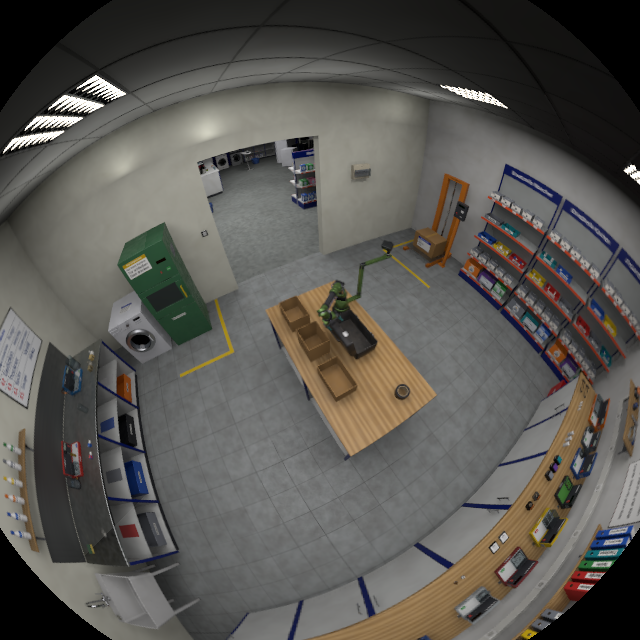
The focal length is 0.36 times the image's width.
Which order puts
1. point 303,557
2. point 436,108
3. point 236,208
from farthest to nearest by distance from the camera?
point 236,208
point 436,108
point 303,557

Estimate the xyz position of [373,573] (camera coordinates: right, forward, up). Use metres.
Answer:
(0.475, 1.096, -2.251)

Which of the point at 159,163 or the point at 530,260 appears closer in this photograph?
the point at 159,163

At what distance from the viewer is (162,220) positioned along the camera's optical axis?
2189 millimetres

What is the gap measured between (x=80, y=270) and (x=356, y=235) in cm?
456.8

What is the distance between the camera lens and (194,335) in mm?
2967

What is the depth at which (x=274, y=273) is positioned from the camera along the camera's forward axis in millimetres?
3772

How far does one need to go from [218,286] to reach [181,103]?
2.69 metres

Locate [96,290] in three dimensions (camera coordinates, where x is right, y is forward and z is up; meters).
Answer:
(-3.136, 2.122, 0.414)

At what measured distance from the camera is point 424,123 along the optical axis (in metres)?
2.76

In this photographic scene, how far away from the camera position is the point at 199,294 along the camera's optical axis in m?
3.11

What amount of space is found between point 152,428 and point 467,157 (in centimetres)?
613.1

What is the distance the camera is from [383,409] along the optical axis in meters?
1.55

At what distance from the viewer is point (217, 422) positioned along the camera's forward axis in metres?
2.25

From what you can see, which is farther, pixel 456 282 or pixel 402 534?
pixel 456 282

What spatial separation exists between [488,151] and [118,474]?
20.887ft

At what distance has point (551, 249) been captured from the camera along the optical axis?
6.598 ft

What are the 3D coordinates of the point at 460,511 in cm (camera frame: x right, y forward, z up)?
(134.6, 135.9, -183.4)

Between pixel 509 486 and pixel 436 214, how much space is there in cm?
433.9

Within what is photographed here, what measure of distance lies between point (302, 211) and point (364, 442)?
5.28 metres

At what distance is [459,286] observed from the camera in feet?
11.31

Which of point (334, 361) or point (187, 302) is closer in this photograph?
point (334, 361)

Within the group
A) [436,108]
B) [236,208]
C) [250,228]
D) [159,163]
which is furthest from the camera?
[236,208]
